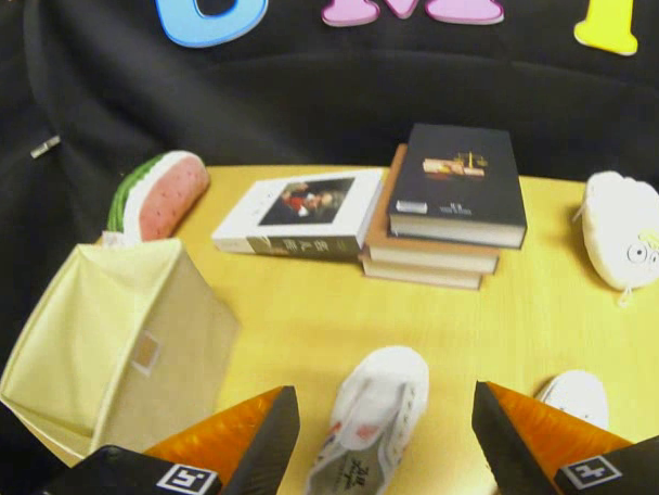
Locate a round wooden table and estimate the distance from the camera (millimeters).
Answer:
(551, 321), 385 millimeters

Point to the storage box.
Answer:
[123, 345]

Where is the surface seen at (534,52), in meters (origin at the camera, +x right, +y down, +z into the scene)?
(0.394, -0.460, 0.526)

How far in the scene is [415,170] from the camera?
19.14 inches

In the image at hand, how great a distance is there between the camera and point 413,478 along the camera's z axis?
10.96 inches

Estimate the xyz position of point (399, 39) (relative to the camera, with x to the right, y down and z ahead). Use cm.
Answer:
(12.2, -48.2, 59.3)

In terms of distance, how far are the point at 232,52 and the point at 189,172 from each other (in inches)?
13.23

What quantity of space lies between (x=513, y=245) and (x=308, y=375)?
31.1 cm

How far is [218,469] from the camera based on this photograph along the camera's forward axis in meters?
0.080

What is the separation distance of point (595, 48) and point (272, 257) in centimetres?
80.4

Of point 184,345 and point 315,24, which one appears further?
point 315,24

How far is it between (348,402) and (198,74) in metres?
0.858

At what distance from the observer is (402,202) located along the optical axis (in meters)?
0.434

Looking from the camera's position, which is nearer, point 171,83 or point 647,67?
point 647,67

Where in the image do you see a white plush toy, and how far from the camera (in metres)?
(627, 229), 0.361 metres

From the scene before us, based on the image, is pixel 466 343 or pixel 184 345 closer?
pixel 184 345

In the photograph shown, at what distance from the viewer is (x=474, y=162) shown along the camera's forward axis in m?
0.491

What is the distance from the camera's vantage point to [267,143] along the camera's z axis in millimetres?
857

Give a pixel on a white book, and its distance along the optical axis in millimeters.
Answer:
(301, 215), 548 millimeters

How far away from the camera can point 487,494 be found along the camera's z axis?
0.240 meters

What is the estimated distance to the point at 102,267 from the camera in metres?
0.413

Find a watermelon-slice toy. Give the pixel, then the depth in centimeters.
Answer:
[158,193], 61.9 centimeters
